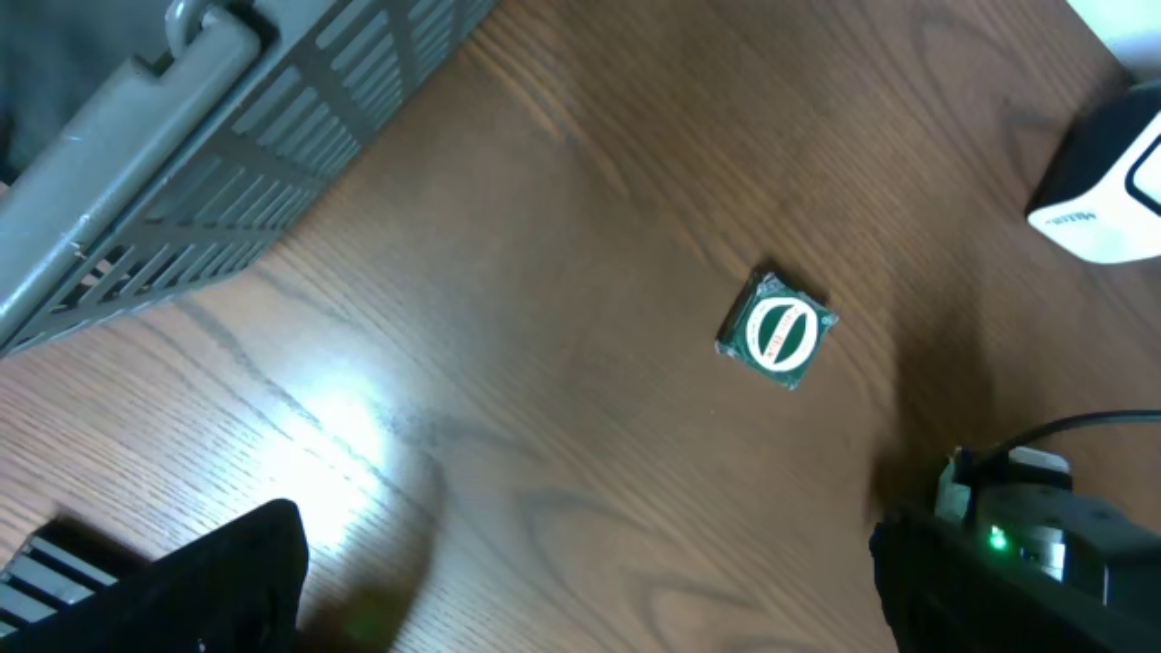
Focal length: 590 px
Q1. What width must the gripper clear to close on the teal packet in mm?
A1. roughly 65 mm

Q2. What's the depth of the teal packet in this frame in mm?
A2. roughly 413 mm

